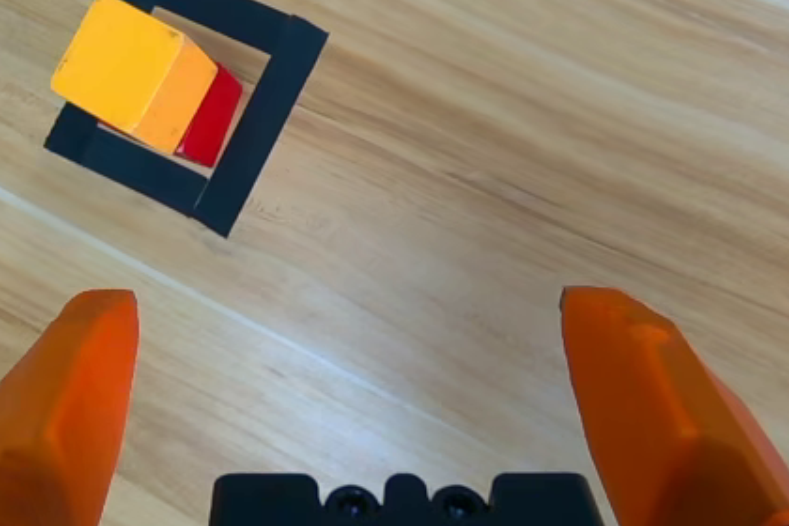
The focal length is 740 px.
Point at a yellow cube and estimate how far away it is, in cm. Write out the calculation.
Position in the image: (130, 70)
Opposite edges: (74, 39), (196, 106)
Apparent span = √((196 − 74)² + (106 − 39)²) = 139 px
True span ≈ 4.9 cm
Distance = focal length × true span / apparent span = 740 × 4.9 / 139 = 26.1 cm
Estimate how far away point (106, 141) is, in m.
0.345
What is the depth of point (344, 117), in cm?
32.6
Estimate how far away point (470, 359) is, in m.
0.312
